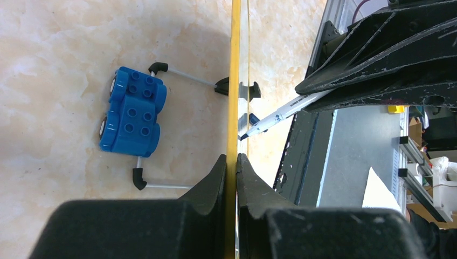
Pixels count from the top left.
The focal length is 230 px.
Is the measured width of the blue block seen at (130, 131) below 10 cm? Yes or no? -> yes
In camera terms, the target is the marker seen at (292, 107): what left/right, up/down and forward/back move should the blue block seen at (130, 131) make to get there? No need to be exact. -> 15 cm right, 2 cm up, 6 cm back
